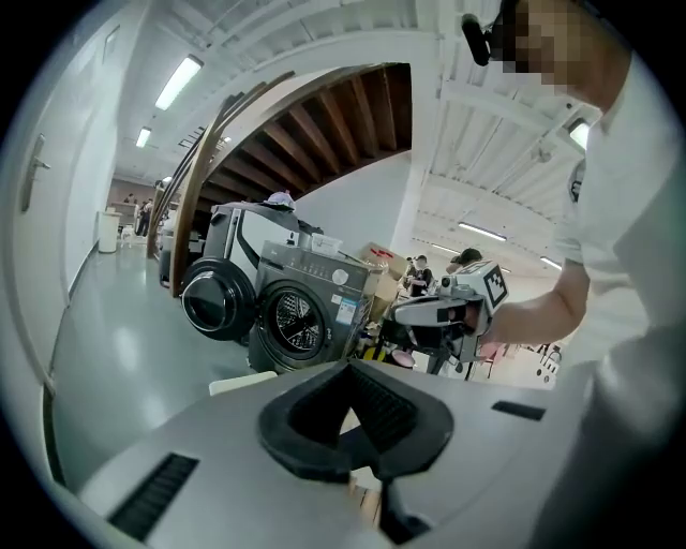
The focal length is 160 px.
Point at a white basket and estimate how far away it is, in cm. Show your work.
Position in the image: (323, 245)
Edge pixels: (312, 241), (339, 249)
Apparent span = √((339 - 312)² + (249 - 241)²) = 28 px
Actual span ≈ 15.4 cm
Depth = focal length · actual span / apparent span = 160 · 15.4 / 28 = 88.0 cm
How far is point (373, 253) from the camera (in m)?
1.49
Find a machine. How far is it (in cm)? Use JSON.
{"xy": [313, 298], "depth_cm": 72.0}
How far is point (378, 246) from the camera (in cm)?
207.0
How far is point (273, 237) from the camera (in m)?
1.06
